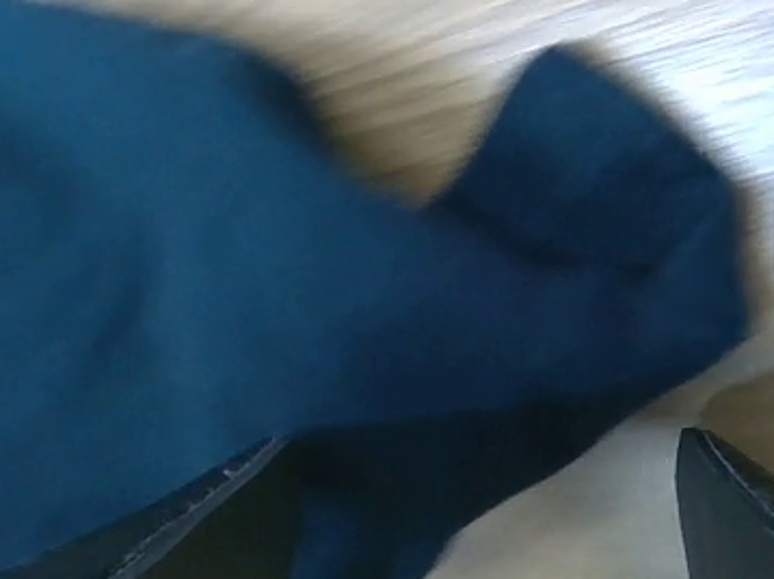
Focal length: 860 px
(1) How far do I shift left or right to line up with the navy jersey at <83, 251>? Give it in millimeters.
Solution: Just about 94 millimeters left.
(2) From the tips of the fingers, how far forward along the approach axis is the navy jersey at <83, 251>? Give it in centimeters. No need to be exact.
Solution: Approximately 6 centimeters.
